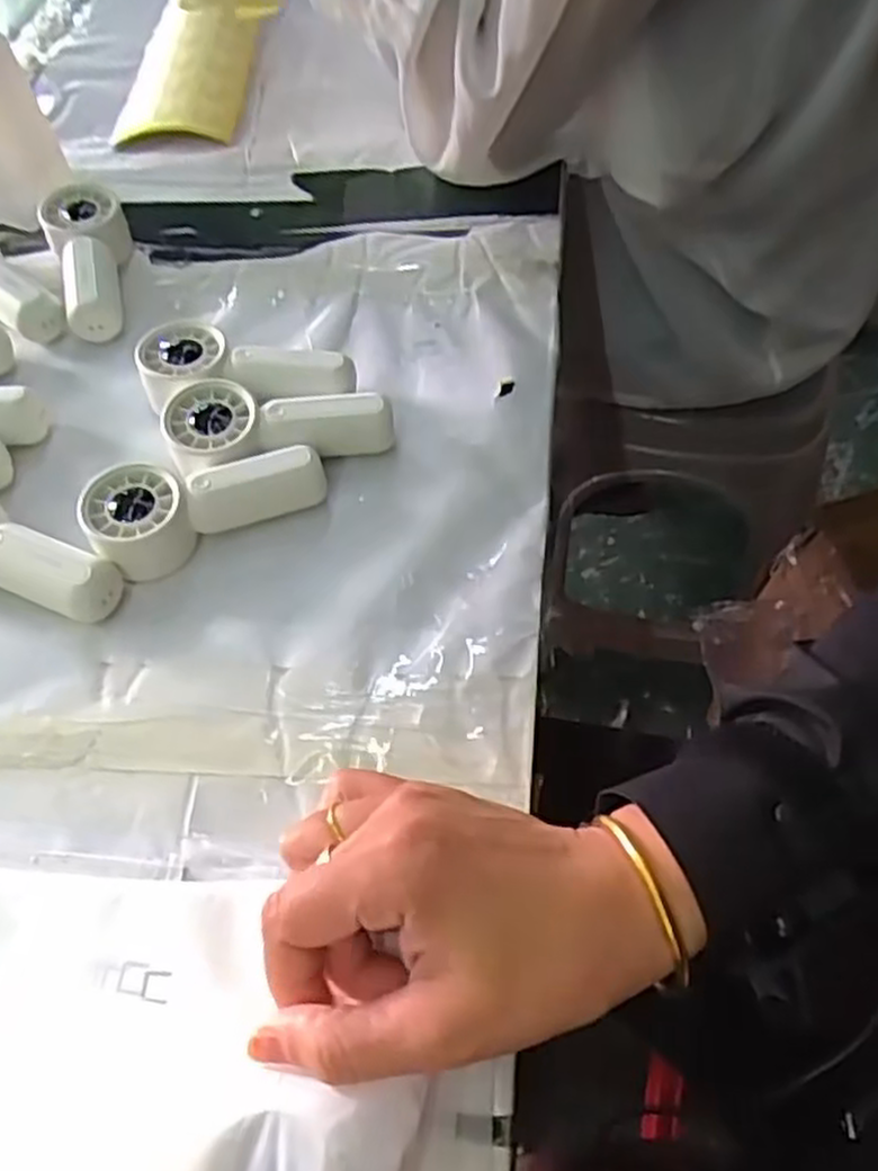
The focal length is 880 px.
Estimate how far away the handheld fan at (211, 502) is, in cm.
41.8
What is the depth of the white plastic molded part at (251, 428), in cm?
43.7
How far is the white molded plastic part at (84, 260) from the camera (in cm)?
51.7
